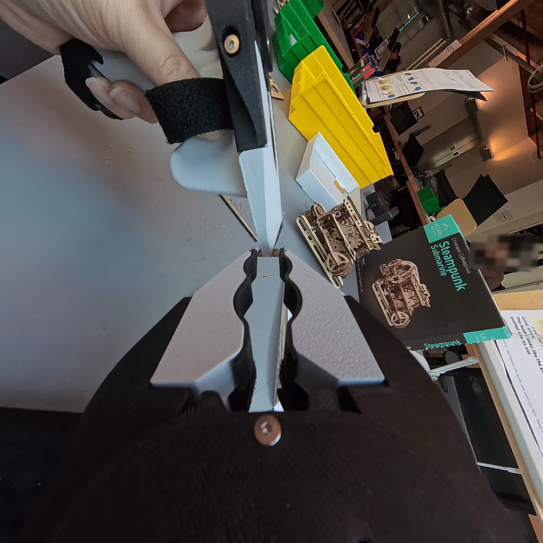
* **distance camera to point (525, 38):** 4367 millimetres
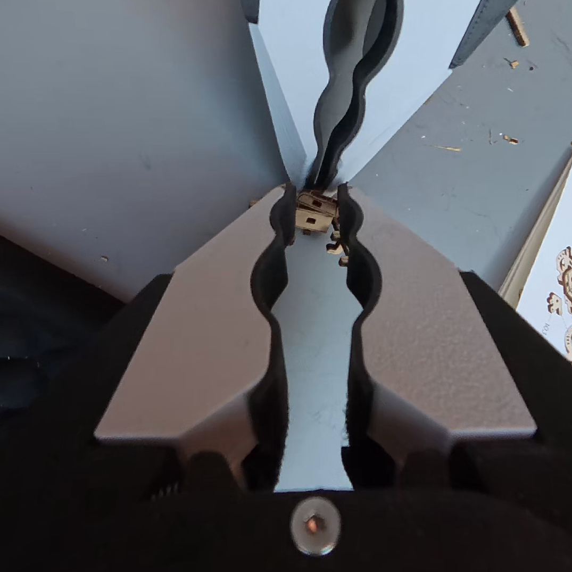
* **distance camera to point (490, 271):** 189 millimetres
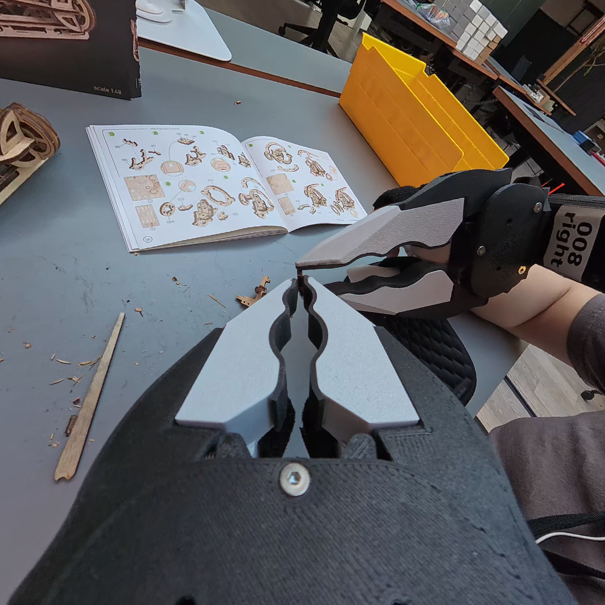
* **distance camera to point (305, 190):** 318 millimetres
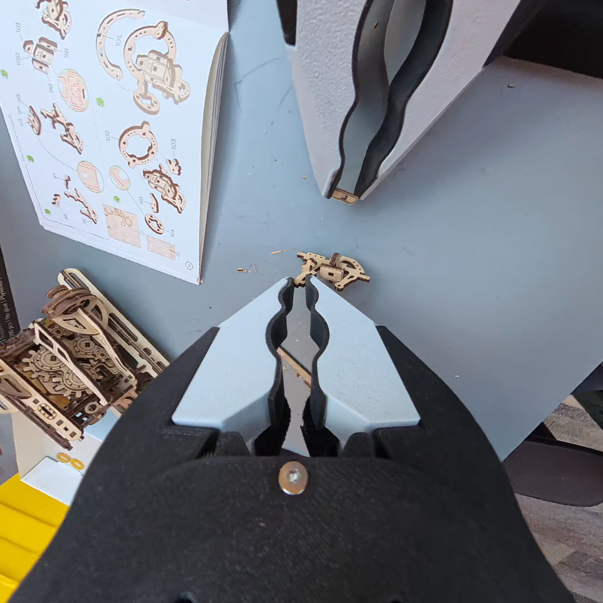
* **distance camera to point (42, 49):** 144 millimetres
